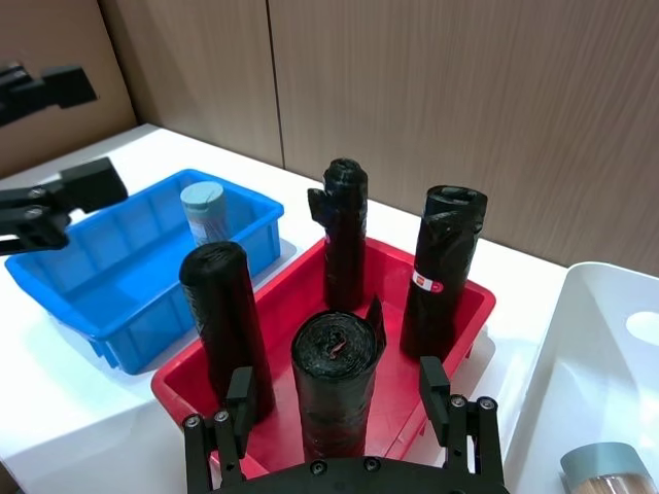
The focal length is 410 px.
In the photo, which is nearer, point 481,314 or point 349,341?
point 349,341

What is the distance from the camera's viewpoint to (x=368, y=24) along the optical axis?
472 millimetres

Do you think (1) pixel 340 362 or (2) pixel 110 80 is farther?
(2) pixel 110 80

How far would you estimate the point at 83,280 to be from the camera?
0.470m

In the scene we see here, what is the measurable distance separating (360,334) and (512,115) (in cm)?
34.5

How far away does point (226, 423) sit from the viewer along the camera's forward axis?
0.137m

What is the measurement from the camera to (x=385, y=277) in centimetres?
42.0

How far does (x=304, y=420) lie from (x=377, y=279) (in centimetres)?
22.3

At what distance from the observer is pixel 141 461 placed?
1.051 feet

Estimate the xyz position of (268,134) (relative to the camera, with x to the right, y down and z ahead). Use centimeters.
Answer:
(-9.8, -18.7, 66.7)

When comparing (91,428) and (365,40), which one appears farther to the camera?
(365,40)

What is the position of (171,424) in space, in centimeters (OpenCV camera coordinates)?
(-13.3, 15.1, 34.3)

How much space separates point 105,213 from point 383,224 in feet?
1.144

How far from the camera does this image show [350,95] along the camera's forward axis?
21.15 inches

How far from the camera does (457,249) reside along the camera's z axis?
1.015 feet

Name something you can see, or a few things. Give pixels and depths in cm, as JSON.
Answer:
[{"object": "white box", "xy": [586, 341], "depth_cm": 34.9}]

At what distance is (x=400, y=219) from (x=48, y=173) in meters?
0.589

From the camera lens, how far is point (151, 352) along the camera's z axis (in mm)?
385
